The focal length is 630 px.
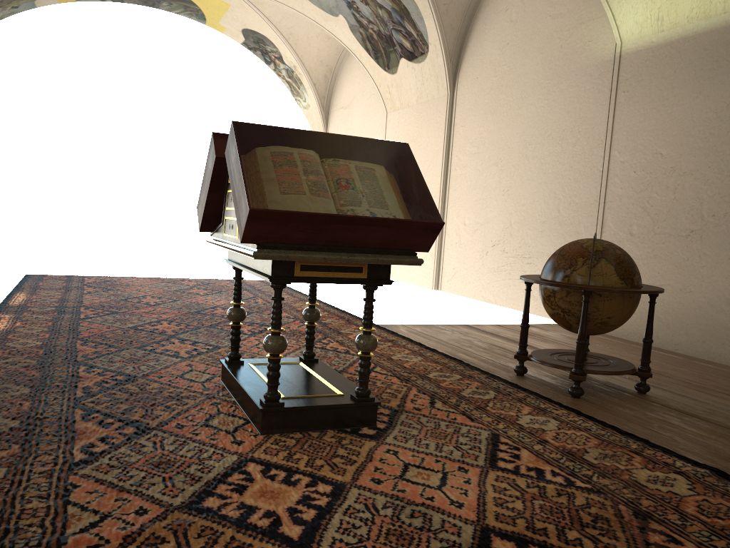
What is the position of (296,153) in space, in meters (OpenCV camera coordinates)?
(-0.43, -0.83, 3.96)

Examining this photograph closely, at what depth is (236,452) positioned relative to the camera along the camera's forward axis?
12.0 feet

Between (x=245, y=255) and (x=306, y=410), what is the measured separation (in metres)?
1.07

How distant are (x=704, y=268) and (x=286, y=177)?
6.15 meters

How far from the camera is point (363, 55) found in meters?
15.9

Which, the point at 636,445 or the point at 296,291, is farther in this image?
the point at 296,291

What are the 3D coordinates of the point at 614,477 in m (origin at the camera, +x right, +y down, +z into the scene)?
(1.45, 1.11, 3.67)

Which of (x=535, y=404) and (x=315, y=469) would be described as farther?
(x=535, y=404)

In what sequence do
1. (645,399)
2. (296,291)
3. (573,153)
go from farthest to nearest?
(296,291) → (573,153) → (645,399)

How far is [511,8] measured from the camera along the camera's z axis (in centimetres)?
1165

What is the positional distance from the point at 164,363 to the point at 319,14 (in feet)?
41.6

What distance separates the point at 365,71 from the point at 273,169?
15.0 m

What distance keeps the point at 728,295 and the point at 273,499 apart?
6.54 m

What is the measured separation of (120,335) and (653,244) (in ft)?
22.3

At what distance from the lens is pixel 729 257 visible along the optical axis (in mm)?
7485

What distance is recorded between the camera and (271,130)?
13.2ft

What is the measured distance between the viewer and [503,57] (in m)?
11.8

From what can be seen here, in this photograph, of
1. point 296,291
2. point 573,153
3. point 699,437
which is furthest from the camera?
point 296,291

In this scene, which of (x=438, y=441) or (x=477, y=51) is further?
(x=477, y=51)

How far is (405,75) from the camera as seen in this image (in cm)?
1476

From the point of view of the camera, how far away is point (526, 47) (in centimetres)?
1122

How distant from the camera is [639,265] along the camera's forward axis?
871 centimetres

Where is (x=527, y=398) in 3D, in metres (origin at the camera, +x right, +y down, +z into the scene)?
(1.35, 0.93, 5.27)
